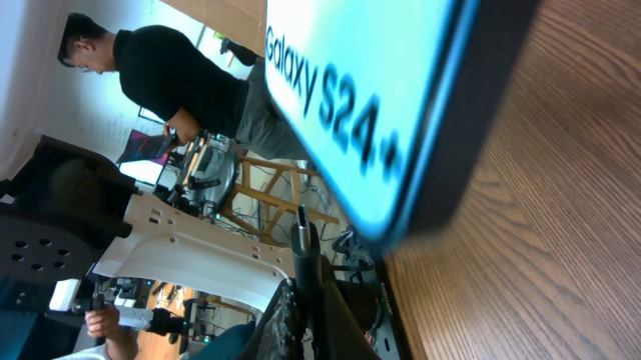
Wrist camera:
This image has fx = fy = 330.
Estimate the real-world distance between the surface at x=164, y=340 and the surface at x=553, y=178. Answer in a sentence.
In the real scene, the surface at x=164, y=340 and the surface at x=553, y=178 are separated by 1.52 m, point to point.

i need the depth for the surface at x=269, y=136
Answer in a sentence.
The scene depth at the surface at x=269, y=136 is 1.56 m.

Is the surface at x=122, y=45 at a shallower depth than the surface at x=207, y=268?
No

